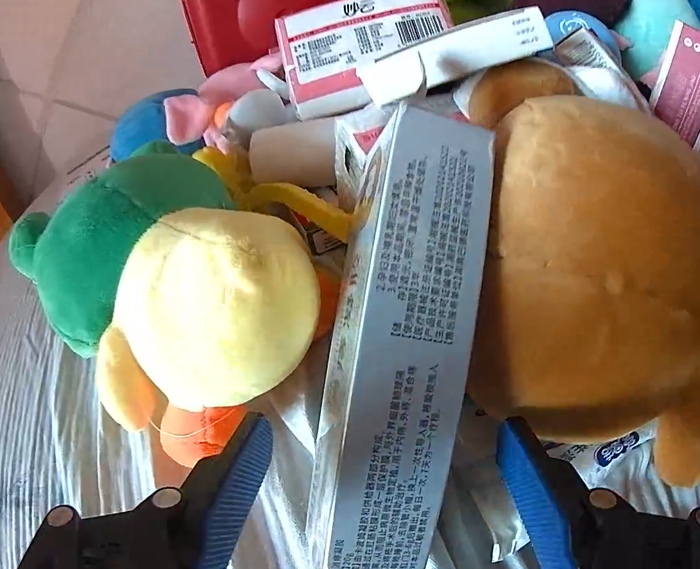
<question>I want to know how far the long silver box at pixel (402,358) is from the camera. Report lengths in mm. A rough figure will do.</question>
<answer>94 mm</answer>
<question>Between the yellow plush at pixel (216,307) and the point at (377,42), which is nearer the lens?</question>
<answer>the yellow plush at pixel (216,307)</answer>
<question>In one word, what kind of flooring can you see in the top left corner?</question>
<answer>Tile</answer>
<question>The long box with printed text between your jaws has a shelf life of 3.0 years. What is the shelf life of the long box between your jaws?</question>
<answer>The long box has a shelf life of 3.0 years.</answer>
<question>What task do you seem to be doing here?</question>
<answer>I seem to be picking a long box out of a pile of mixed items.</answer>
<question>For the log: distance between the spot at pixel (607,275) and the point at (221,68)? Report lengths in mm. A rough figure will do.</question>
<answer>410 mm</answer>
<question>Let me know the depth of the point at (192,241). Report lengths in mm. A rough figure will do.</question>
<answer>123 mm</answer>
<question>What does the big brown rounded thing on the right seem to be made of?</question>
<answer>Soft plush fabric</answer>
